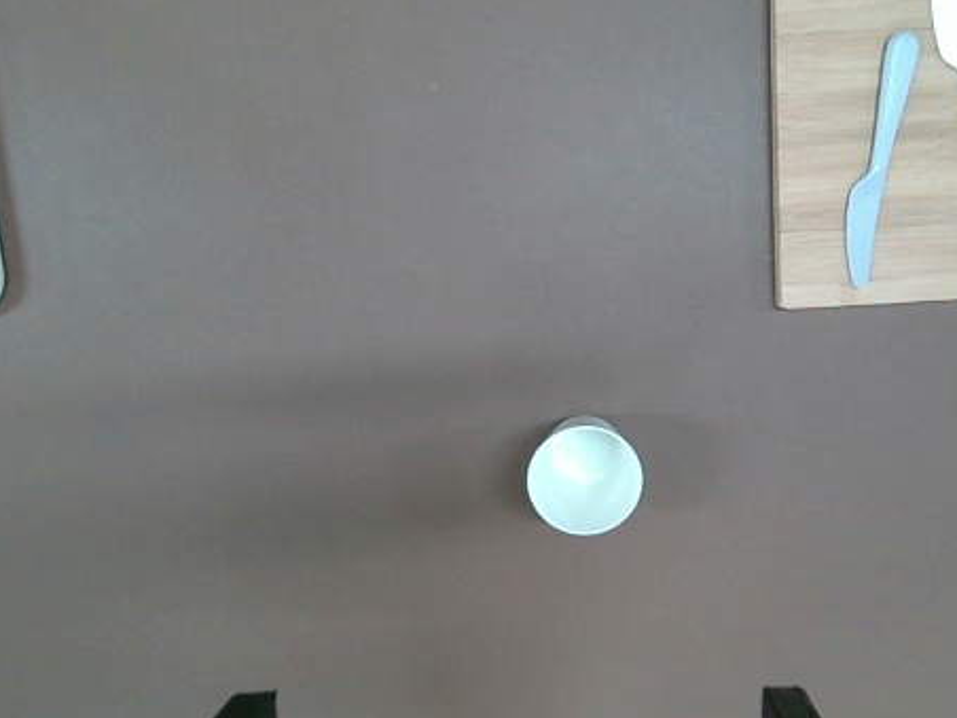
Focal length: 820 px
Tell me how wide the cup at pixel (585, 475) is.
77 millimetres.
